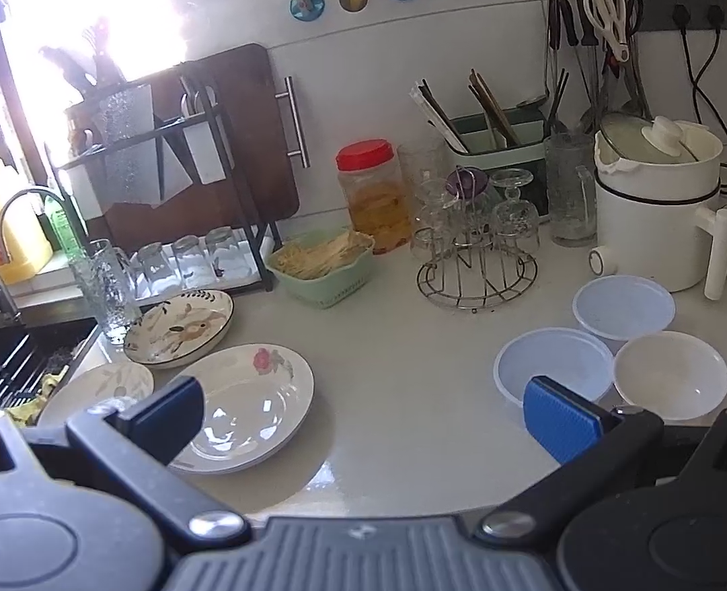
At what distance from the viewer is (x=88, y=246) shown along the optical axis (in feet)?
2.360

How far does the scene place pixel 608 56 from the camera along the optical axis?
610mm

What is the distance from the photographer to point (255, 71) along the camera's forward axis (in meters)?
0.721

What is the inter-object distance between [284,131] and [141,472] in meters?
0.762

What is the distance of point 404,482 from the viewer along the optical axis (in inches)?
16.87

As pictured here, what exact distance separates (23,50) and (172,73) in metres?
0.551

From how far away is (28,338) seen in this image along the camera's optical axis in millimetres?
867

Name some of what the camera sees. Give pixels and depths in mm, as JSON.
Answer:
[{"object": "rose-print plate", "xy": [249, 411], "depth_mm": 539}, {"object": "rabbit-print plate", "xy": [179, 330], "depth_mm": 717}, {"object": "leaf-print plate", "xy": [108, 384], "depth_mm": 619}, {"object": "white bowl", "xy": [671, 377], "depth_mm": 428}]

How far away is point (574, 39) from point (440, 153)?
0.949ft

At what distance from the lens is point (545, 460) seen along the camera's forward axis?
408 mm

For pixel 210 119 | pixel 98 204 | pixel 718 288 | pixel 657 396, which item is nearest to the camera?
pixel 657 396

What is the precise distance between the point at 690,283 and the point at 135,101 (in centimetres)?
78.8

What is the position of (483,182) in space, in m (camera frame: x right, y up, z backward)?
(0.160, 0.148, -0.634)

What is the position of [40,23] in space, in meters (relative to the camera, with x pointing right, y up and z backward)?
(-0.631, 0.512, -0.706)

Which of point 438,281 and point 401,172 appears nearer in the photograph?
point 438,281

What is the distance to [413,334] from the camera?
1.998ft

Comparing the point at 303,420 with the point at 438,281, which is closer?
the point at 303,420

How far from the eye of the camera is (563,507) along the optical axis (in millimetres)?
60
